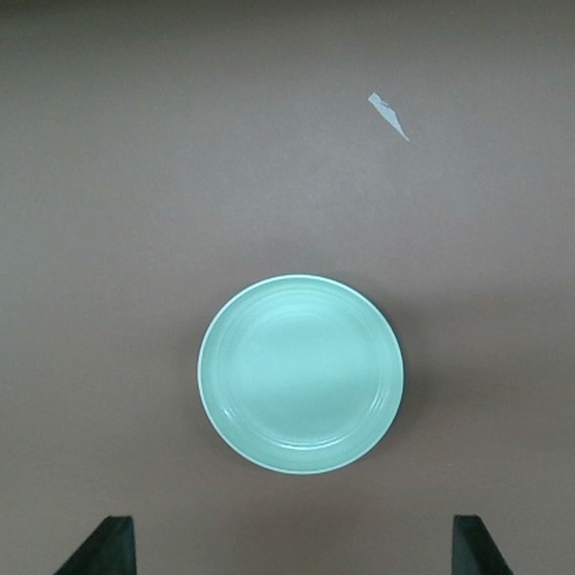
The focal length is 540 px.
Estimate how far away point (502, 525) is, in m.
0.56
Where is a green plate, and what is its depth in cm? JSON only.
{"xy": [299, 359], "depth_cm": 53.4}
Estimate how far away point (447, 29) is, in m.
0.49
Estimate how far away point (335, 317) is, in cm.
52.4
